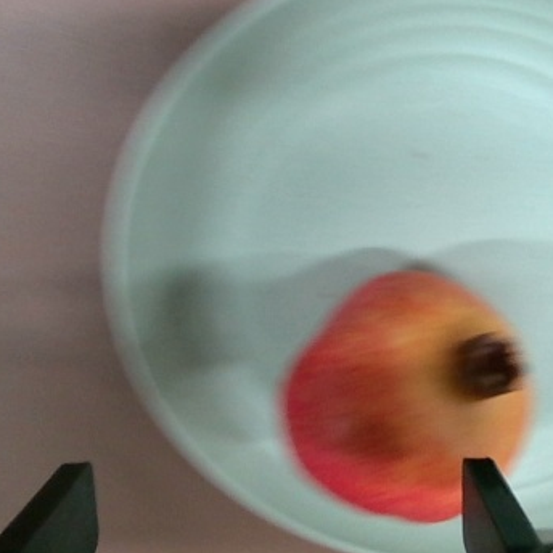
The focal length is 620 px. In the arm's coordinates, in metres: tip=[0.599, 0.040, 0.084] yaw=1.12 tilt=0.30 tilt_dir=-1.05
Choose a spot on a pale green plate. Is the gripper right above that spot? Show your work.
Pale green plate: at (503, 116)
Where the gripper would land: (310, 379)
Error right in the image ≈ 0.059 m
Error up in the image ≈ 0.081 m
Image right, in the arm's axes = (cos(yaw), sin(yaw)) = (cos(1.12), sin(1.12)) = (0.436, 0.900)
Image up, in the arm's axes = (-sin(yaw), cos(yaw)) = (-0.900, 0.436)
Move = error right × image right + error up × image up = 0.059 × (0.436, 0.900) + 0.081 × (-0.900, 0.436) = (-0.047, 0.088) m
Goal = tip + move = (0.599, 0.040) + (-0.047, 0.088) = (0.552, 0.128) m
Length of the move = √((-0.047)² + 0.088²) = 0.100 m
Lined up (within 0.02 m)? 0.100 ≥ 0.02, so no
